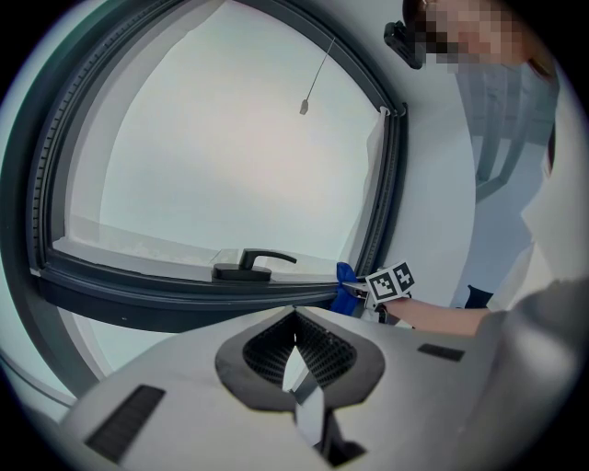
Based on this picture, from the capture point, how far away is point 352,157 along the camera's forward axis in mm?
385

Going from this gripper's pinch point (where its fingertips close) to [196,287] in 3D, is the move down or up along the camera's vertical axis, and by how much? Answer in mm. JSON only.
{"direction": "down", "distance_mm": 27}

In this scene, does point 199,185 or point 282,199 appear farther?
point 282,199

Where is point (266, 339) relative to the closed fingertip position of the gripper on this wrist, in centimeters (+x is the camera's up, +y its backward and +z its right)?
(-0.8, 3.8, -2.4)

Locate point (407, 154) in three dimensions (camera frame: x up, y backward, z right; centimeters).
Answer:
(33.2, -40.9, 45.4)

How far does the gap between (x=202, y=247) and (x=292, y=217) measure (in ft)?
0.664

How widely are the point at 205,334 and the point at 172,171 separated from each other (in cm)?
25.4

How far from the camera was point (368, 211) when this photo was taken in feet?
1.481

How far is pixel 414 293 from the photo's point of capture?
33.6 cm

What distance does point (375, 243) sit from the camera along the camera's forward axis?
1.419ft

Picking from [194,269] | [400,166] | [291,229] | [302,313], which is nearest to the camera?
[302,313]

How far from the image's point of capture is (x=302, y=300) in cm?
29.8

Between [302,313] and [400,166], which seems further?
[400,166]

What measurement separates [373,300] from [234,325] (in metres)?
0.312

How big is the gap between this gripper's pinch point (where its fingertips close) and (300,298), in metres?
0.204

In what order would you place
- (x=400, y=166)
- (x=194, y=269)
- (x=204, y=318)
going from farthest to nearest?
(x=400, y=166) → (x=194, y=269) → (x=204, y=318)

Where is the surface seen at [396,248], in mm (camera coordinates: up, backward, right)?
(-40, -419, 361)

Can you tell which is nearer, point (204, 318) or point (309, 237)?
point (204, 318)

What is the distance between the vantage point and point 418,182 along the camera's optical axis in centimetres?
37.6

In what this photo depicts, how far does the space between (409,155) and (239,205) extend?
2.085ft

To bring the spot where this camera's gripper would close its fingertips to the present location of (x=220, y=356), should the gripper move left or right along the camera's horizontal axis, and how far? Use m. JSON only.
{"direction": "left", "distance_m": 0.041}

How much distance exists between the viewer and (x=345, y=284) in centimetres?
37.7

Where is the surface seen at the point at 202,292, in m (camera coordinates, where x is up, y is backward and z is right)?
(-0.091, -0.196, -0.149)

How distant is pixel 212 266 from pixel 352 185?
1.449ft

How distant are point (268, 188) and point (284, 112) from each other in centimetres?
18.0

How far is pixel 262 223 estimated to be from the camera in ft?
0.947

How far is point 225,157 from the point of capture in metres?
0.218
